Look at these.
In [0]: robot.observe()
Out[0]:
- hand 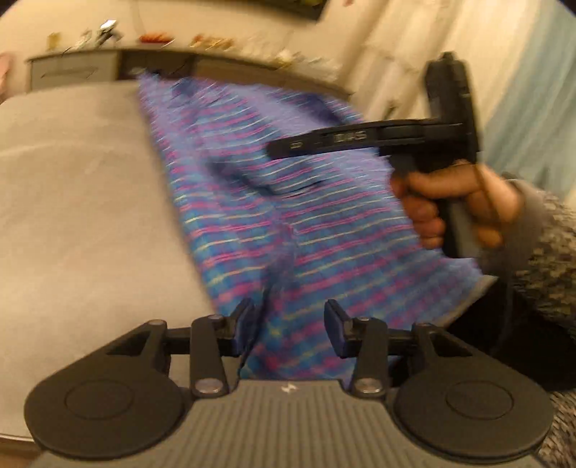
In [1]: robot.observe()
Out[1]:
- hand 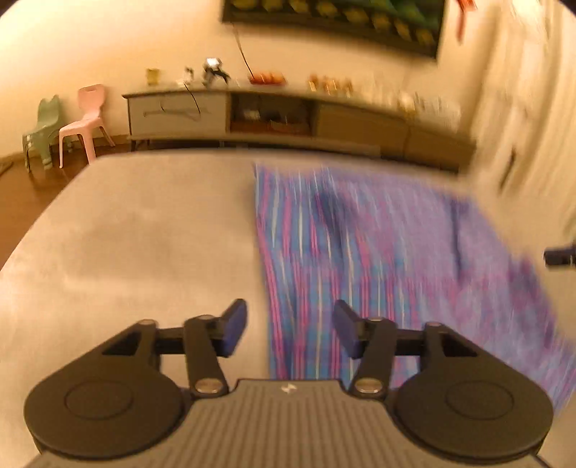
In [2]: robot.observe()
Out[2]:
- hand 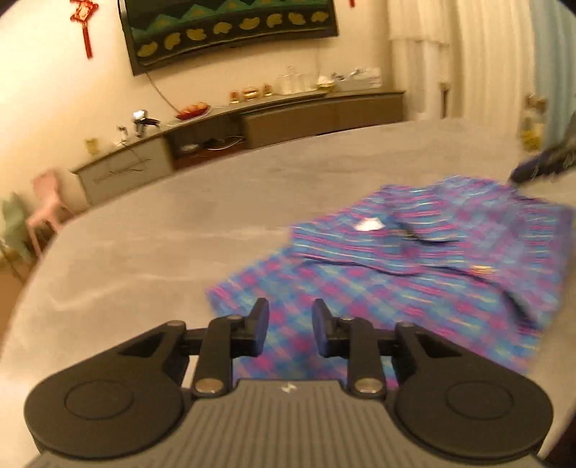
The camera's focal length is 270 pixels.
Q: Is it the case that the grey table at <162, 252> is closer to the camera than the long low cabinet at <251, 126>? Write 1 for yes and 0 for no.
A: 1
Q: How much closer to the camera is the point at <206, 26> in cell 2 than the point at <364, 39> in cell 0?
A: 0.46 m
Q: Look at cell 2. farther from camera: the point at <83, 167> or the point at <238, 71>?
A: the point at <238, 71>
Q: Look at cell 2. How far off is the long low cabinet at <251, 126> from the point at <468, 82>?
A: 1.48 m
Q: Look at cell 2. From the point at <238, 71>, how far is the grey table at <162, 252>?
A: 1.57 m
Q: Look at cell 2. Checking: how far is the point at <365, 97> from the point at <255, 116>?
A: 0.70 m
